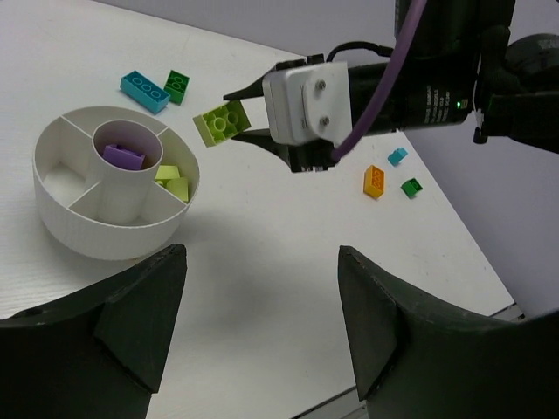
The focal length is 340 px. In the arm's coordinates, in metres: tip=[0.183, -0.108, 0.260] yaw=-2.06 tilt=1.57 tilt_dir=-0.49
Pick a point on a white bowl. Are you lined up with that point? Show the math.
White bowl: pixel (109, 239)
Spot straight below the gripper: (139, 377)
Offset right in the image ≈ -0.066 m
Offset up in the image ≈ 0.095 m
Image right, in the arm's axes = (cos(yaw), sin(yaw)) = (cos(-2.06), sin(-2.06)) = (-0.470, -0.883)
Image up, in the arm's axes = (-sin(yaw), cos(yaw)) = (0.883, -0.470)
Move = offset right * image right + offset up * image up = -0.066 * (-0.470, -0.883) + 0.095 * (0.883, -0.470) = (0.115, 0.014) m
Goal = tip + move = (0.183, -0.108) + (0.115, 0.014) = (0.298, -0.094) m
Distance to move = sqrt(0.115^2 + 0.014^2) = 0.116 m
Lined up (within 0.02 m)? 0.116 >= 0.02, so no
